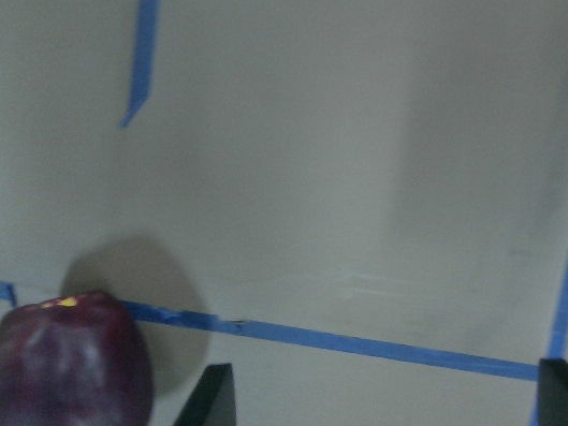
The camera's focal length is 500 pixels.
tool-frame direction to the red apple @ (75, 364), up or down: Down.
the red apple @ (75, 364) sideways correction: Left by 13.4 centimeters.
